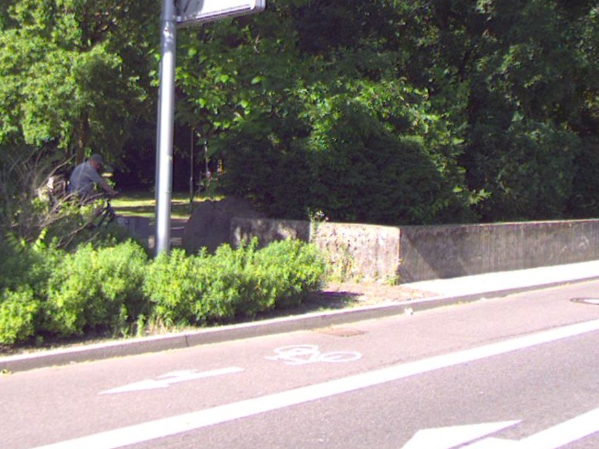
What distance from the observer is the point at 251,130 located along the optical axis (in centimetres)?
1458

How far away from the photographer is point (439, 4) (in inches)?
1004

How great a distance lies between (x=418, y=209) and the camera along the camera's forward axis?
14.4 meters

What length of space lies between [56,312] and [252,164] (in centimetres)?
711

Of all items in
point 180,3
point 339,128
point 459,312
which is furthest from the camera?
point 339,128

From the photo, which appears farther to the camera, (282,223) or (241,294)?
(282,223)

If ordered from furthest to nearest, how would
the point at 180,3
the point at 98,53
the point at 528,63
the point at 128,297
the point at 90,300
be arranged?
the point at 98,53
the point at 528,63
the point at 180,3
the point at 128,297
the point at 90,300

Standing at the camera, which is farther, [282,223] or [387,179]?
[387,179]

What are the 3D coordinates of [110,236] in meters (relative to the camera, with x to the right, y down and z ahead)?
(-2.09, 0.14, 9.27)

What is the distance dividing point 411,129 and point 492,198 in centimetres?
402

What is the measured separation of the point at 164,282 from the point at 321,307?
236 cm

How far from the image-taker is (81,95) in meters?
25.0

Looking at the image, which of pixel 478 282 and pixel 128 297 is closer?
pixel 128 297

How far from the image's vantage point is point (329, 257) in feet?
35.0

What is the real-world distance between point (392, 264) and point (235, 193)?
3119 mm

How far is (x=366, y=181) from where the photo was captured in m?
14.0

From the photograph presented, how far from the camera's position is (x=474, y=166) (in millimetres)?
19133

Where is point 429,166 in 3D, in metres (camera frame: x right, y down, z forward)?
(2.05, -0.92, 14.51)

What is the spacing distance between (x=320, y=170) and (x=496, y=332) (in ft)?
16.6

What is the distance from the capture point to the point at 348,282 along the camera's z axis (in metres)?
11.8

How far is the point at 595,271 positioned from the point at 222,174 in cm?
640

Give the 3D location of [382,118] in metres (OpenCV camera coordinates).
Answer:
(1.27, -1.65, 14.02)

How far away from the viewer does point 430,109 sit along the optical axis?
14356 mm
